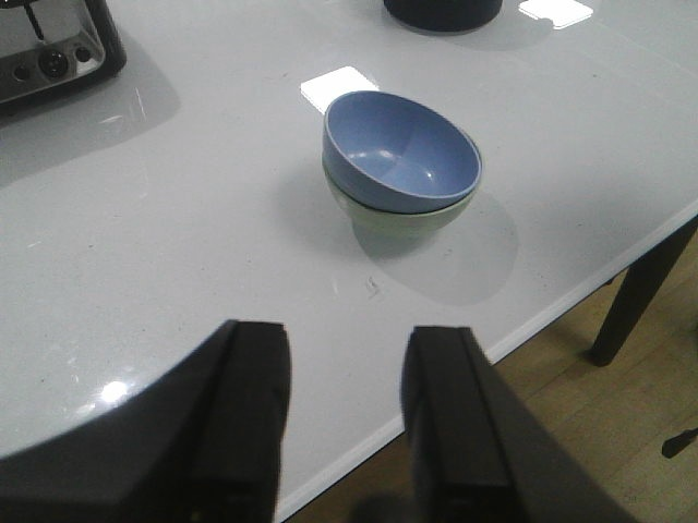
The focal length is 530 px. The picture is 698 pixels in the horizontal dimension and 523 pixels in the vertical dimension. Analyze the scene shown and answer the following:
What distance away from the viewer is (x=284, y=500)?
0.33m

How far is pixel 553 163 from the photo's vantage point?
52.6 cm

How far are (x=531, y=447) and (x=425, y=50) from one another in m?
0.64

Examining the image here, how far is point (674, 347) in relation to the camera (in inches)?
50.31

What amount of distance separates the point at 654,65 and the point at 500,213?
12.96 inches

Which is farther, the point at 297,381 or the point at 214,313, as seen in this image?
the point at 214,313

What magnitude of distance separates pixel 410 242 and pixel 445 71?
268 millimetres

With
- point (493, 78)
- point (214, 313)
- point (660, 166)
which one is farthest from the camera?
point (493, 78)

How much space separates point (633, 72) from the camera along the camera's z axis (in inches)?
24.81

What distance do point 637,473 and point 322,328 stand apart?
1.00 meters

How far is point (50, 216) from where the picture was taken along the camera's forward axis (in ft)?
1.56

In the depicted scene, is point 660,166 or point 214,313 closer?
point 214,313

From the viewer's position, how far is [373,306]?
1.368 feet

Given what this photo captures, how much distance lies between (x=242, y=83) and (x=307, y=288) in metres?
0.30

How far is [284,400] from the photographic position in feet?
0.32

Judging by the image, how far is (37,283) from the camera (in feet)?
1.41

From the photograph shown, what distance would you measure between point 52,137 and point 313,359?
36.8cm

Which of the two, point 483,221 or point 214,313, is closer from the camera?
point 214,313

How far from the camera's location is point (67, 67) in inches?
21.81

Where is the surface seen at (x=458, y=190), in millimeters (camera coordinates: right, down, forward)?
(90, -39, 445)

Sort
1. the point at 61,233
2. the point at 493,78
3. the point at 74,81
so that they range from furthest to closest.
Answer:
the point at 493,78 → the point at 74,81 → the point at 61,233

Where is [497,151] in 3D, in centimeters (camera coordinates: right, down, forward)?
(14.8, -8.5, 53.7)

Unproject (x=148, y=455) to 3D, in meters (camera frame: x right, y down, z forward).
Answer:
(-0.026, 0.028, 0.069)
